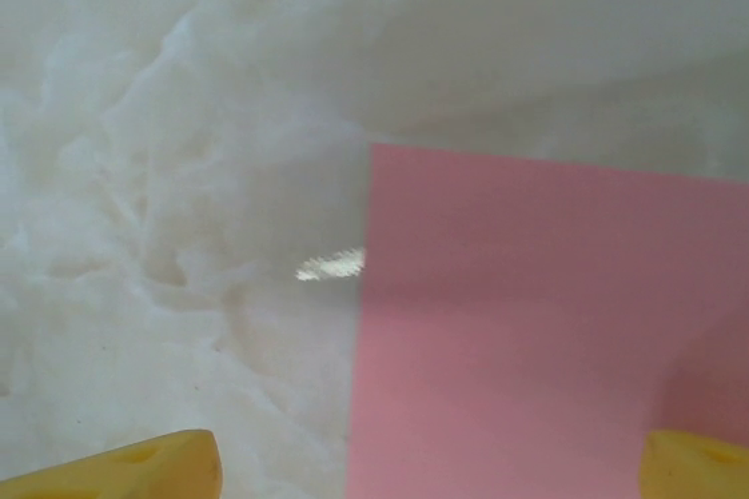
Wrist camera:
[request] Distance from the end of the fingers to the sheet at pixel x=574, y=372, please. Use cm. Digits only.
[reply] 3.3
